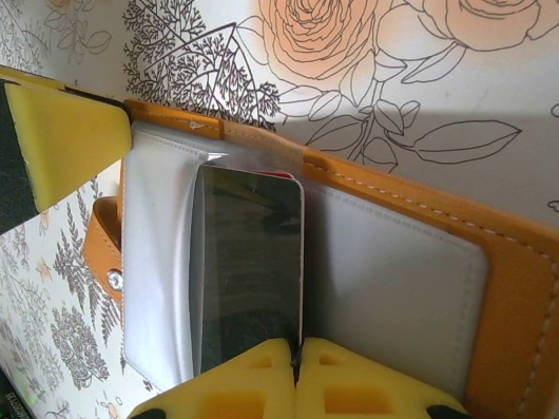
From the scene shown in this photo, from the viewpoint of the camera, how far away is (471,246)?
6.7 cm

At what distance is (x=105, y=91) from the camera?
17.1 centimetres

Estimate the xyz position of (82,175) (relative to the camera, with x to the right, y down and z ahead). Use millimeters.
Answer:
(-58, -10, 123)

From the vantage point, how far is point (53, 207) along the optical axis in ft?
0.757

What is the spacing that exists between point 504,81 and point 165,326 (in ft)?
0.394

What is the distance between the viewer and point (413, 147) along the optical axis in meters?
0.088

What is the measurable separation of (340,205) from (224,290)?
42mm

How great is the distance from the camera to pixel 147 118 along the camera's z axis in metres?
0.143

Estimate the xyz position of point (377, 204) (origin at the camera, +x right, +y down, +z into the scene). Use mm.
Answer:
(19, -1, 78)

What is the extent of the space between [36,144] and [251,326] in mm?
74

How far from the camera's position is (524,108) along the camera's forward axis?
7.3 cm

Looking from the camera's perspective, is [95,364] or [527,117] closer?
[527,117]

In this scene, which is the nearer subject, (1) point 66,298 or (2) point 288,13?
(2) point 288,13

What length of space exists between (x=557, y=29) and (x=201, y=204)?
0.085 m

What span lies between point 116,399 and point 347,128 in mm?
199

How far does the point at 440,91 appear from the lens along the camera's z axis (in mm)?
83

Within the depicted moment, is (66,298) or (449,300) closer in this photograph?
(449,300)

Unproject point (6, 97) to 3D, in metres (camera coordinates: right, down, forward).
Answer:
(-0.068, -0.028, 0.103)

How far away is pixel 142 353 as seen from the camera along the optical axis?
6.03 inches

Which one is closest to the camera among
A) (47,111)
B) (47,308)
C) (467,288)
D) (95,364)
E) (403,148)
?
(467,288)

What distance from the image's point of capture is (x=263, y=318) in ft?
0.326

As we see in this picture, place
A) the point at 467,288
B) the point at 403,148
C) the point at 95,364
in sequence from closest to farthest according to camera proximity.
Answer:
1. the point at 467,288
2. the point at 403,148
3. the point at 95,364

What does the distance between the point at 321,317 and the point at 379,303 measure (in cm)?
1.7
